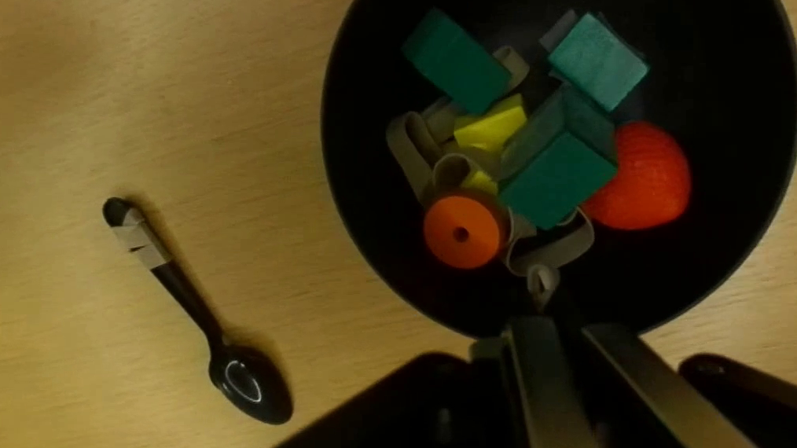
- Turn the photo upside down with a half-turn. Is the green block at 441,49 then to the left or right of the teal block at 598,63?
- right
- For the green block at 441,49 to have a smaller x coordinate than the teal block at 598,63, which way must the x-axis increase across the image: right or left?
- right
